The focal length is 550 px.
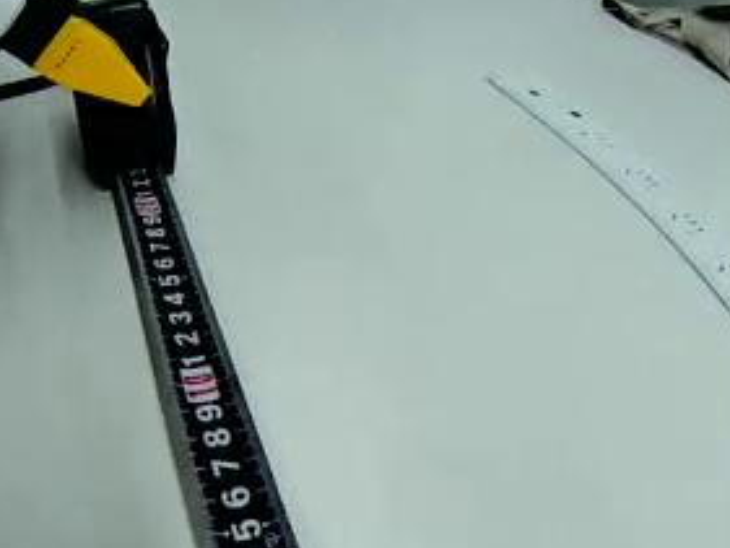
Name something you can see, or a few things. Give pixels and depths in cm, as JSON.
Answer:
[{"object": "blade", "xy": [222, 479], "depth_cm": 13.9}]

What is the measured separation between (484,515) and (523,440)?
3.3 centimetres

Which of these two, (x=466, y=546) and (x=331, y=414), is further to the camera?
(x=331, y=414)

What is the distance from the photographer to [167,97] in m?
0.236

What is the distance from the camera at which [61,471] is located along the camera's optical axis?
145 millimetres

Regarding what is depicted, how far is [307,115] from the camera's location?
31.2 centimetres

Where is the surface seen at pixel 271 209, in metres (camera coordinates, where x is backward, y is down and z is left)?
(-0.246, -0.030, 0.041)

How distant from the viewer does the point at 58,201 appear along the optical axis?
0.783 ft

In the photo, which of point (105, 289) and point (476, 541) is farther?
point (105, 289)

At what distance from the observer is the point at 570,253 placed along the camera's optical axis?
0.256 meters

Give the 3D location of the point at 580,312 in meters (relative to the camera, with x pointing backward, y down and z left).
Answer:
(-0.228, 0.012, -0.094)

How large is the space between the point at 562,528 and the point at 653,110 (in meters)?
0.418

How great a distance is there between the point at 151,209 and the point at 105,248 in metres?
0.026

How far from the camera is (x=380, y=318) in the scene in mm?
207

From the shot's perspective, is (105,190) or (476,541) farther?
(105,190)

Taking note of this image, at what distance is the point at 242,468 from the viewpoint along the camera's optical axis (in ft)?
0.466

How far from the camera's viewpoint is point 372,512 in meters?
0.152

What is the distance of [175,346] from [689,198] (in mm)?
339
